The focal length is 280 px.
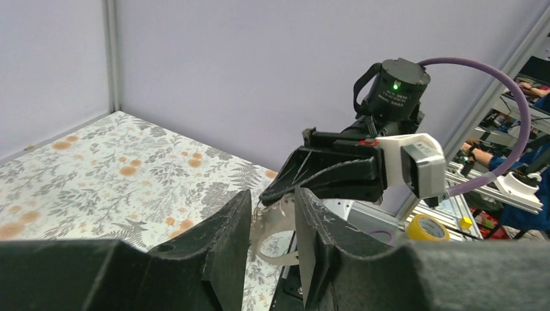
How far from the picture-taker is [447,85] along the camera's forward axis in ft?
2.207

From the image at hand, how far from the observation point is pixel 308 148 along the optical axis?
0.325m

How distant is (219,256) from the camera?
62mm

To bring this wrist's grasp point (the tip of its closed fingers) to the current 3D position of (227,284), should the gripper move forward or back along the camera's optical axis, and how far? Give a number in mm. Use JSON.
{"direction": "back", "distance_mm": 71}

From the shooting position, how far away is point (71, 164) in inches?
27.89

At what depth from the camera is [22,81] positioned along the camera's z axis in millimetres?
658

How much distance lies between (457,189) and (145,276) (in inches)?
11.49

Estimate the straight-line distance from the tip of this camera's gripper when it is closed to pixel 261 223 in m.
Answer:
0.155

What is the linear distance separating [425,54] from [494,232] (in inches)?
62.96

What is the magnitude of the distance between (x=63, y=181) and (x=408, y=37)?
886 millimetres

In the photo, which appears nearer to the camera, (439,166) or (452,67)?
(439,166)

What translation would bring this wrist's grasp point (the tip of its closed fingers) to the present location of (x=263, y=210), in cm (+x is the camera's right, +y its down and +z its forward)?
(-1.1, 3.6, 14.6)

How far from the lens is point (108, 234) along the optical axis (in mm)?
576

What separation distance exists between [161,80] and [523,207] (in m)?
1.472

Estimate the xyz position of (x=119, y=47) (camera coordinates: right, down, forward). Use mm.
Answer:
(-494, -349, 868)

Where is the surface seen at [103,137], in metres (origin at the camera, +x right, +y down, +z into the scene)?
(-0.516, -0.062, 0.826)

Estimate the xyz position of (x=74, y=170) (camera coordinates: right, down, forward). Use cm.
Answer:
(-50.9, 2.9, 69.5)

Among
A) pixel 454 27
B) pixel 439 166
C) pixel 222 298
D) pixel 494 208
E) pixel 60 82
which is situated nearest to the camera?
pixel 222 298

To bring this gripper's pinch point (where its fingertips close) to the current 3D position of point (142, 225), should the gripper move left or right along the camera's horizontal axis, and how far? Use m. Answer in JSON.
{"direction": "left", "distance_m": 0.295}

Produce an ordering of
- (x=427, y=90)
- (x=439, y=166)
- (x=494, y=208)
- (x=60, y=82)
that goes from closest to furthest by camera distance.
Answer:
(x=439, y=166), (x=427, y=90), (x=60, y=82), (x=494, y=208)

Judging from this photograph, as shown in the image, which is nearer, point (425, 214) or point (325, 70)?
point (325, 70)

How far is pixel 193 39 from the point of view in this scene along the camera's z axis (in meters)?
0.795

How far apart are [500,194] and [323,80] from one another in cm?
95.7

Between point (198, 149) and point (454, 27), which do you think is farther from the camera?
point (198, 149)

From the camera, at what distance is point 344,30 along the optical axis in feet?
2.226

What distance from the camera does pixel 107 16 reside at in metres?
0.803

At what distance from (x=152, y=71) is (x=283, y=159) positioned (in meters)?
0.503
